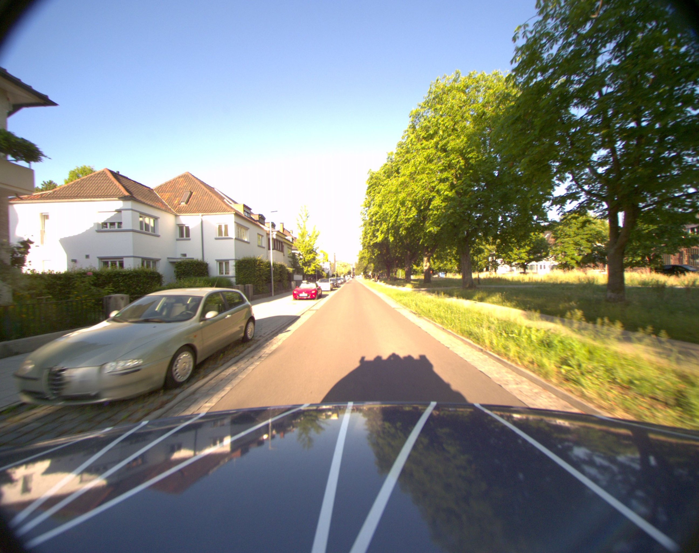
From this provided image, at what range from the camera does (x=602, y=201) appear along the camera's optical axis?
832 cm

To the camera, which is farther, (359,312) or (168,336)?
(359,312)

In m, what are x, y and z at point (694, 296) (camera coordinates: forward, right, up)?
(8.68, 12.14, -0.60)

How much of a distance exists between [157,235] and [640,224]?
2662 cm

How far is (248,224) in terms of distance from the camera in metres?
22.8

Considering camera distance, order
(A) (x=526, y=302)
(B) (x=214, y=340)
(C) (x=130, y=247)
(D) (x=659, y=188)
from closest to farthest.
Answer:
(B) (x=214, y=340), (D) (x=659, y=188), (A) (x=526, y=302), (C) (x=130, y=247)

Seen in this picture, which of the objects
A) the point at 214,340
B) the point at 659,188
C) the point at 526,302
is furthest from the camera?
the point at 526,302

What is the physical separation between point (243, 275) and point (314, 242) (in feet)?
71.4

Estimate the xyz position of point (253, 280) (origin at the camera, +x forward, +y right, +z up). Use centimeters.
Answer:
(1734, -685, -11)

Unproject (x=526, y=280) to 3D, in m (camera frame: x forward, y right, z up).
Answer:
(24.01, 17.15, -0.11)

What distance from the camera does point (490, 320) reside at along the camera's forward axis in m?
6.33

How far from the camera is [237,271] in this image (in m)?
17.4

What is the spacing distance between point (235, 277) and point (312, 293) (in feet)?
23.0

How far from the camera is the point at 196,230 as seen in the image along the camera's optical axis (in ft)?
65.9

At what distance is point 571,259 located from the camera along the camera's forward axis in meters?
35.2

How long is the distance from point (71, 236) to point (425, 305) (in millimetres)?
22659

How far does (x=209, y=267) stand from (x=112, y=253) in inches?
228

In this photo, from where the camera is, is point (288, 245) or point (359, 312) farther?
point (288, 245)

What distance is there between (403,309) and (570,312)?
249 inches

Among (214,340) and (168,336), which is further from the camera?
(214,340)

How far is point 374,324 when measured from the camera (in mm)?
8726

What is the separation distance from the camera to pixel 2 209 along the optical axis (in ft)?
22.7

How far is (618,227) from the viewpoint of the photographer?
7.79 m
